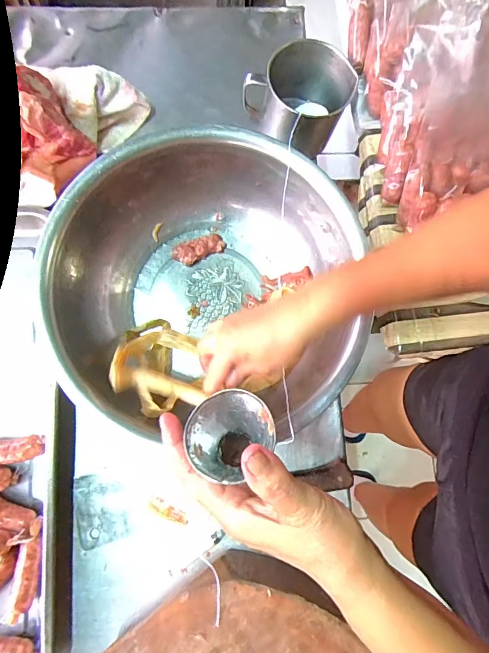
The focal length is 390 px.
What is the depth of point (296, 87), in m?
0.522
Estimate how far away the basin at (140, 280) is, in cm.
50.3
